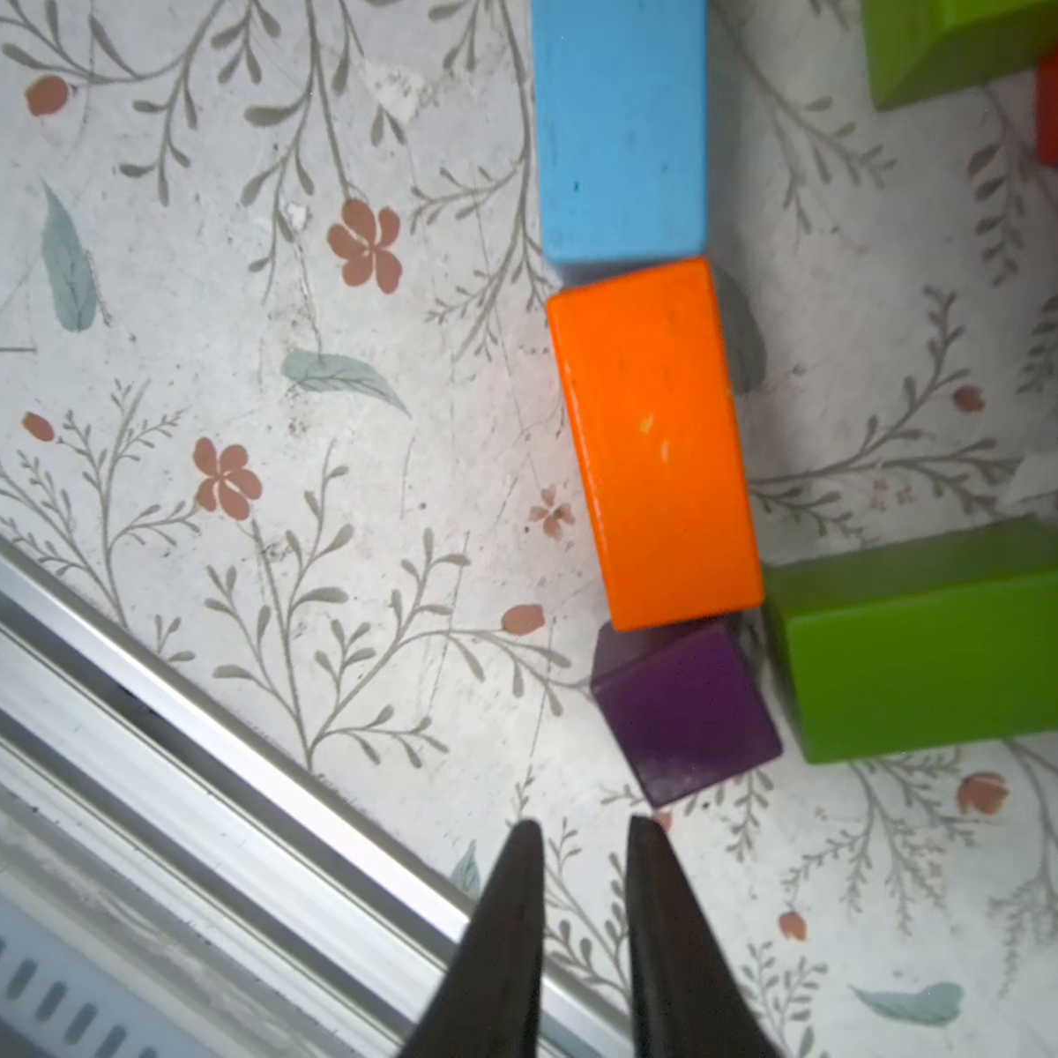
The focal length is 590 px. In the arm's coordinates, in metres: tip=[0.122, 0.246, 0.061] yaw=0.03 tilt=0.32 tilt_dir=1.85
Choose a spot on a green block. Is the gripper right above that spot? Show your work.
Green block: pixel (962, 637)
Spot straight below the gripper: (612, 700)
Error right in the picture ≈ 0.065 m
Error up in the picture ≈ 0.028 m
Picture right, in the arm's axes = (cos(yaw), sin(yaw)) = (cos(0.03), sin(0.03)) = (1.000, 0.030)
Picture up, in the arm's axes = (-sin(yaw), cos(yaw)) = (-0.030, 1.000)
Move = error right × picture right + error up × picture up = 0.065 × (1.000, 0.030) + 0.028 × (-0.030, 1.000) = (0.064, 0.030) m
Target = tip + move = (0.122, 0.246) + (0.064, 0.030) = (0.186, 0.276) m
Length of the move = √(0.064² + 0.030²) = 0.071 m
Lined up (within 0.02 m)? 0.071 ≥ 0.02, so no
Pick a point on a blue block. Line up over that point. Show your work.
Blue block: pixel (621, 53)
Spot straight below the gripper: (612, 700)
Error right in the picture ≈ 0.002 m
Error up in the picture ≈ 0.119 m
Picture right, in the arm's axes = (cos(yaw), sin(yaw)) = (cos(0.03), sin(0.03)) = (1.000, 0.030)
Picture up, in the arm's axes = (-sin(yaw), cos(yaw)) = (-0.030, 1.000)
Move = error right × picture right + error up × picture up = 0.002 × (1.000, 0.030) + 0.119 × (-0.030, 1.000) = (-0.002, 0.119) m
Target = tip + move = (0.122, 0.246) + (-0.002, 0.119) = (0.120, 0.365) m
Length of the move = √((-0.002)² + 0.119²) = 0.119 m
Lined up before moving (within 0.02 m)? 0.119 ≥ 0.02, so no
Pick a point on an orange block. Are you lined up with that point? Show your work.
Orange block: pixel (638, 332)
Spot straight below the gripper: (612, 700)
Error right in the picture ≈ 0.005 m
Error up in the picture ≈ 0.078 m
Picture right, in the arm's axes = (cos(yaw), sin(yaw)) = (cos(0.03), sin(0.03)) = (1.000, 0.030)
Picture up, in the arm's axes = (-sin(yaw), cos(yaw)) = (-0.030, 1.000)
Move = error right × picture right + error up × picture up = 0.005 × (1.000, 0.030) + 0.078 × (-0.030, 1.000) = (0.003, 0.078) m
Target = tip + move = (0.122, 0.246) + (0.003, 0.078) = (0.125, 0.324) m
Length of the move = √(0.003² + 0.078²) = 0.078 m
Lined up (within 0.02 m)? 0.078 ≥ 0.02, so no
